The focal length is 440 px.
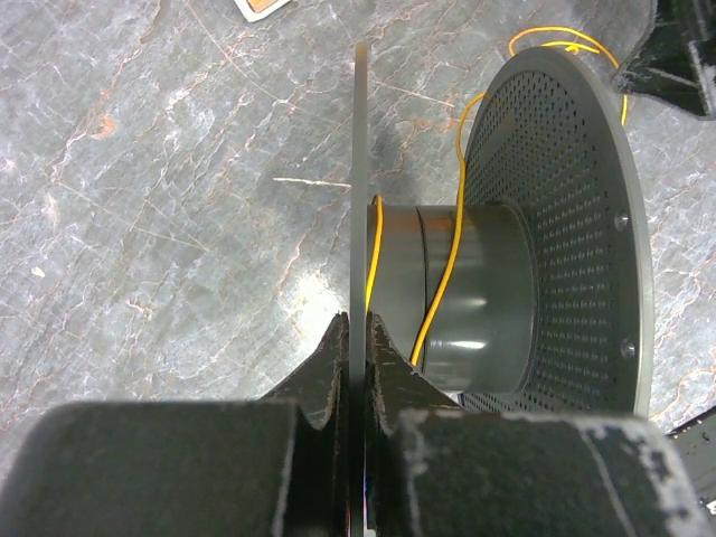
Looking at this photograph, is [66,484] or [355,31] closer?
[66,484]

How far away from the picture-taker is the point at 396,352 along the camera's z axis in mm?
107

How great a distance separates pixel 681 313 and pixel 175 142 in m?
0.41

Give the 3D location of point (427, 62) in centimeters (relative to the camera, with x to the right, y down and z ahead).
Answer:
(4.6, -15.3, 32.1)

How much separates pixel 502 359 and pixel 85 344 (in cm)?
33.1

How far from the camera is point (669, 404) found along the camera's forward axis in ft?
1.12

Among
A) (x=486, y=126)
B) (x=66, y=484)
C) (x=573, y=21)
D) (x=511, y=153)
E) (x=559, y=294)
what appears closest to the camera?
(x=66, y=484)

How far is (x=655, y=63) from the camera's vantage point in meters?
0.26

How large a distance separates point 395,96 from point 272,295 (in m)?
0.18

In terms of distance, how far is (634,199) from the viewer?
0.10 metres

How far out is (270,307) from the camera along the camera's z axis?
0.34 metres

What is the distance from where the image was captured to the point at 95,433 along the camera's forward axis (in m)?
0.03

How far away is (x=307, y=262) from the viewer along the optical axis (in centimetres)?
33.6

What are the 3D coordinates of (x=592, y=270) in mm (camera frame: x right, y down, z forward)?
(62, 0, 120)

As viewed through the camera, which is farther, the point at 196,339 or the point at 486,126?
the point at 196,339

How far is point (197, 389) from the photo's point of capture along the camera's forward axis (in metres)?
0.35

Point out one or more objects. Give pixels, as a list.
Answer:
- cable (437, 300)

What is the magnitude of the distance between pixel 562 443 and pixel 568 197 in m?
0.12
